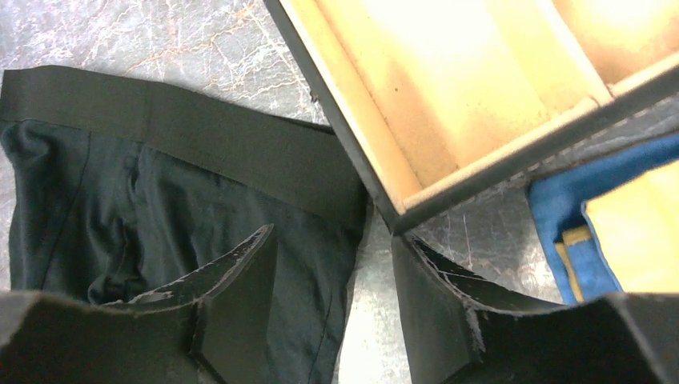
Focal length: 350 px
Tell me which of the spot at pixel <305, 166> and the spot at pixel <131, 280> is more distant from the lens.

the spot at pixel <131, 280>

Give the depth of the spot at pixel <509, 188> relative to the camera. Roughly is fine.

0.14 meters

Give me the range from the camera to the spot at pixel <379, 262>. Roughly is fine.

0.16 meters

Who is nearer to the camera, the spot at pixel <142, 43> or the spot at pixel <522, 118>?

the spot at pixel <522, 118>

